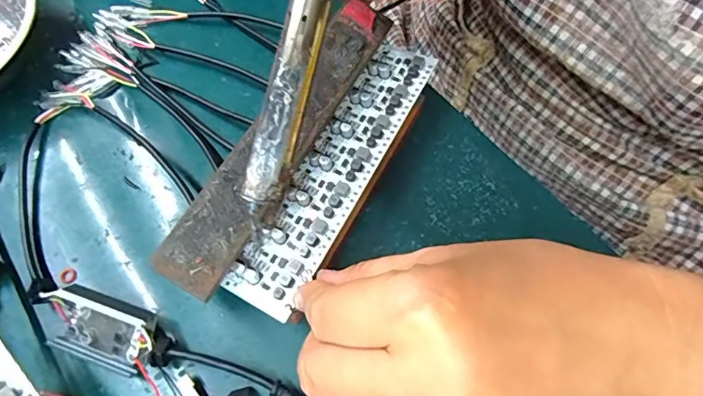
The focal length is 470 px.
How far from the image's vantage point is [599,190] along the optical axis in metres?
0.292

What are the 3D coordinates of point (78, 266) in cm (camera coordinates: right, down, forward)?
(-15.3, 3.8, 25.9)

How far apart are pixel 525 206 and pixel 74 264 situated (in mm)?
255

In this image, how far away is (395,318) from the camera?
142 mm

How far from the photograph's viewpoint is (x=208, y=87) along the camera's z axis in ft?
1.009

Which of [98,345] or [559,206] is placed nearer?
[98,345]

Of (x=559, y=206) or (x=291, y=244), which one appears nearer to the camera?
(x=291, y=244)

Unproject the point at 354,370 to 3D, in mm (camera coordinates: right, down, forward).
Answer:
(1, 53, 151)

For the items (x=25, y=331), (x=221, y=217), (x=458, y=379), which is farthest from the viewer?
(x=25, y=331)

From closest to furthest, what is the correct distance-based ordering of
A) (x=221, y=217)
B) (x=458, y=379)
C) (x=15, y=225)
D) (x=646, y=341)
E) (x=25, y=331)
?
(x=458, y=379)
(x=646, y=341)
(x=221, y=217)
(x=25, y=331)
(x=15, y=225)

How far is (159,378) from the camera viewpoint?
238 mm

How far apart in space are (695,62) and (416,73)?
0.131 metres

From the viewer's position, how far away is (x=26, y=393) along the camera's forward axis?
192 mm

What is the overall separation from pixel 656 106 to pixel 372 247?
162 millimetres

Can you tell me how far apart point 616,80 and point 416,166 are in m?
0.116

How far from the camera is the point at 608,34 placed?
9.62 inches

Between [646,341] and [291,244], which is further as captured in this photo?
[291,244]

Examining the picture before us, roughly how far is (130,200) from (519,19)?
9.95 inches

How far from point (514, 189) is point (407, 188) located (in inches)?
2.39

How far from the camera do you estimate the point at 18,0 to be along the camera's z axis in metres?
0.312

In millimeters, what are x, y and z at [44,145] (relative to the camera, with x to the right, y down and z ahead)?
(-195, -34, 286)

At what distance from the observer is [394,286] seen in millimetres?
148

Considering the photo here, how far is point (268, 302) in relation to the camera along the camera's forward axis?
0.227 metres
